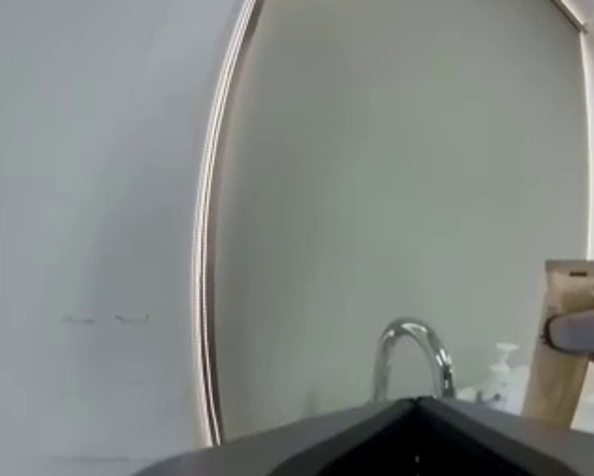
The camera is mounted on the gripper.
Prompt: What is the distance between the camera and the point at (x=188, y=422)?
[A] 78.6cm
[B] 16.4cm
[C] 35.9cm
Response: [C] 35.9cm

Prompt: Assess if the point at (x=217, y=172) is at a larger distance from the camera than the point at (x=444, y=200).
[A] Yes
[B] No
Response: [B] No

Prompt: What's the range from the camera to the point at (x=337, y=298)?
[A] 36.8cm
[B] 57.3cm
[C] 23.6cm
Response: [B] 57.3cm

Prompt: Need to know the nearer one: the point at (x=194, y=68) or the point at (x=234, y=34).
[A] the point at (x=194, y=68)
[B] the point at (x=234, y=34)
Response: [A] the point at (x=194, y=68)

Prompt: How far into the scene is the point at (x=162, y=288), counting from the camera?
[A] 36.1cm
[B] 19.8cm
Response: [A] 36.1cm

